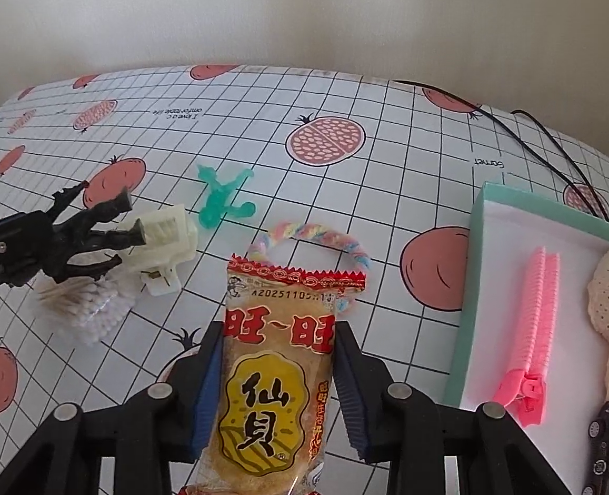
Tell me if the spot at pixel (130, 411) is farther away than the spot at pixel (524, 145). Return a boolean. False
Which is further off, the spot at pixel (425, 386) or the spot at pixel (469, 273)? It would be the spot at pixel (469, 273).
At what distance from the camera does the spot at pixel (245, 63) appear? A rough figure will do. Looks like 0.35 metres.
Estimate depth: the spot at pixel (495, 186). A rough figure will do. Maybe 0.18 metres.
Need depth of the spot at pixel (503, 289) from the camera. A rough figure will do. About 0.16 metres.
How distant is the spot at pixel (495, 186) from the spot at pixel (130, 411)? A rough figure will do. Around 0.21 metres.
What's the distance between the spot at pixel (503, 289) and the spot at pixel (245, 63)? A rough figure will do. Close to 0.37 metres.
